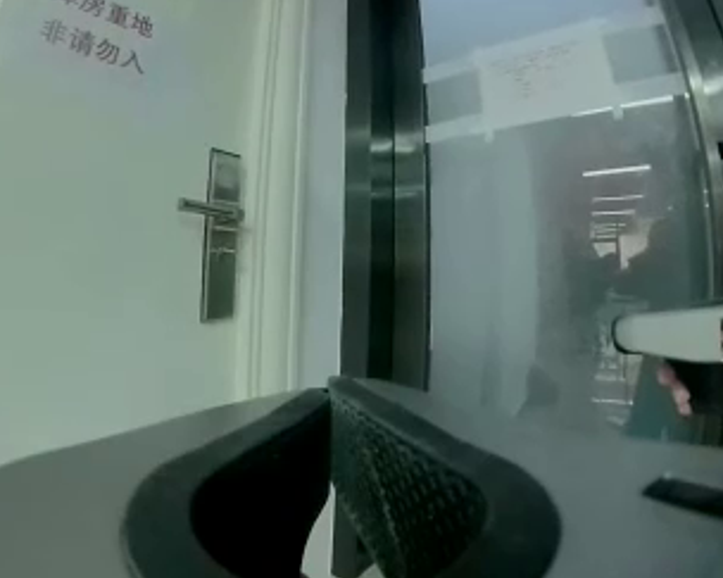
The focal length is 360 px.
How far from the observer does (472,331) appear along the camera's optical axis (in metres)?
0.90

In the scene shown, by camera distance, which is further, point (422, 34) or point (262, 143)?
point (422, 34)

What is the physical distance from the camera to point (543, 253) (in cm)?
79.5

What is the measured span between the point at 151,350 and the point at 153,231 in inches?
8.00

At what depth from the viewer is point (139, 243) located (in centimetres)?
52.0

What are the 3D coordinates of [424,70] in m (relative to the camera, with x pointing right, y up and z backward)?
(0.199, 0.632, -0.919)

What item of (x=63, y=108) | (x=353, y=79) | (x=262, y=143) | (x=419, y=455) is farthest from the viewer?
(x=353, y=79)

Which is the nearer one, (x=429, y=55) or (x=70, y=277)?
(x=70, y=277)

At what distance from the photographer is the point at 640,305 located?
0.69m

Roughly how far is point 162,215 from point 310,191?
1.180ft

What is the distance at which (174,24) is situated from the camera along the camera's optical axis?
0.50m

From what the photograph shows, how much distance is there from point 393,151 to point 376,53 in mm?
306

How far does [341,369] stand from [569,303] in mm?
568

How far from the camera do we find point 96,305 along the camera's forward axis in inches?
18.56

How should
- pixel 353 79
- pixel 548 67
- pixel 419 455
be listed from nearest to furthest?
pixel 419 455 < pixel 548 67 < pixel 353 79

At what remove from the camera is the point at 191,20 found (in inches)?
20.87

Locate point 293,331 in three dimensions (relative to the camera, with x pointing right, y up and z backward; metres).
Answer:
(-0.141, -0.093, -0.756)

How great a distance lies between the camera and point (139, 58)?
1.524 feet

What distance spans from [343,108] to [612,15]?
750 mm

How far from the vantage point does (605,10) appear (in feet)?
2.06

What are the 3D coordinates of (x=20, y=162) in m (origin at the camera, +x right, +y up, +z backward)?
(-0.475, 0.154, -0.349)

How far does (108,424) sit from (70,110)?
0.50 metres
